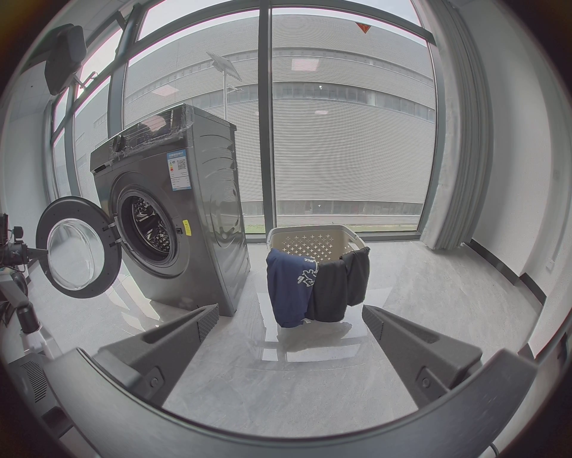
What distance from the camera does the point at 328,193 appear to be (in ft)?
3.888

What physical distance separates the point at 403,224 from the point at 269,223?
1.270 meters

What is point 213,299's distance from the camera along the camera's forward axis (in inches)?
23.16

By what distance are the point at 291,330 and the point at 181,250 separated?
1.808 ft

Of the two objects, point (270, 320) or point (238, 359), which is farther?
point (270, 320)

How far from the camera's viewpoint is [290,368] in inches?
17.84

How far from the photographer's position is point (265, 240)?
4.194 feet

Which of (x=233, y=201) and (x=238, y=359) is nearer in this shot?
(x=238, y=359)

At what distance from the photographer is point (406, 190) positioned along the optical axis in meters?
1.148

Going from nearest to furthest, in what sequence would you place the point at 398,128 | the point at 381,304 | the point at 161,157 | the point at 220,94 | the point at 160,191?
1. the point at 161,157
2. the point at 160,191
3. the point at 381,304
4. the point at 220,94
5. the point at 398,128

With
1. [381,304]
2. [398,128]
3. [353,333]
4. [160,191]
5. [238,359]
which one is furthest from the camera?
[398,128]

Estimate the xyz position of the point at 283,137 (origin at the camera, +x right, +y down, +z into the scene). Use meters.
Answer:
(-0.021, -0.652, 1.010)

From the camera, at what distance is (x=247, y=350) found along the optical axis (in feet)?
1.691

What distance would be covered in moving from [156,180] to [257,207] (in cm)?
85.8

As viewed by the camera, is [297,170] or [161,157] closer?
[161,157]

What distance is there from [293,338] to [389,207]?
4.200 ft

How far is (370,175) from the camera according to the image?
111.2 cm

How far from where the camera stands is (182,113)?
0.295 meters

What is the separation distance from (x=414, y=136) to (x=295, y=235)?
4.320ft

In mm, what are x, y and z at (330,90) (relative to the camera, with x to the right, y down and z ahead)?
(313, -976, 846)

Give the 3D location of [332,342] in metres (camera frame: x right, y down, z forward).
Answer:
(0.189, 0.469, 0.539)

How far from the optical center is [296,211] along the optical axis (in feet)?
4.117

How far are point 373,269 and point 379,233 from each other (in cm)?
51.2
